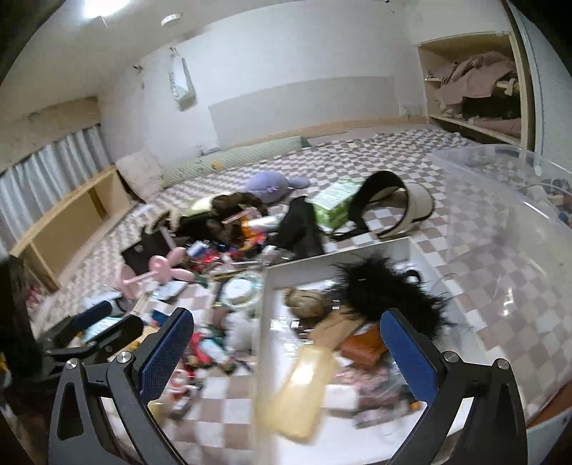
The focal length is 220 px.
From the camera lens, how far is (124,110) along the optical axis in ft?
3.21

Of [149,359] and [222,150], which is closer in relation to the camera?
[149,359]

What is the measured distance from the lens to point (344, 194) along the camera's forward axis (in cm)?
52.1

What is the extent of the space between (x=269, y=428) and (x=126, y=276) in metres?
0.51

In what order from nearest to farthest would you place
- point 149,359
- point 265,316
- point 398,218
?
point 149,359 → point 265,316 → point 398,218

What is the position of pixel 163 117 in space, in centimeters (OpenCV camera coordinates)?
(-79.8, -82.2, 106.8)

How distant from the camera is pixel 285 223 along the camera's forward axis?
502 mm

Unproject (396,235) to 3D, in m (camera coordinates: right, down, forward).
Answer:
(0.230, -0.022, 0.431)

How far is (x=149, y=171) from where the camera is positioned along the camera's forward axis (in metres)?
1.08

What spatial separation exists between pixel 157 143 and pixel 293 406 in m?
1.57

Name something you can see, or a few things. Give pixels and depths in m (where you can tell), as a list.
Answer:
- green tissue box (335, 204): 0.505 m
- white box (266, 282): 0.366 m
- yellow case (304, 389): 0.209 m
- pink fan (161, 272): 0.474 m
- visor (396, 194): 0.563 m
- clear plastic bin (507, 221)

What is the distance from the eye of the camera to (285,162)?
101.9cm

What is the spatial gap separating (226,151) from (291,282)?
108.8cm

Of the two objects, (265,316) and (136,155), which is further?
(136,155)

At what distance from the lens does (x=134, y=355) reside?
63 mm

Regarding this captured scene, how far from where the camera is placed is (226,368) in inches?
10.74

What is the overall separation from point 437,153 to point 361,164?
1.894 feet

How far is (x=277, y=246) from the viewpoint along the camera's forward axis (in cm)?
46.8
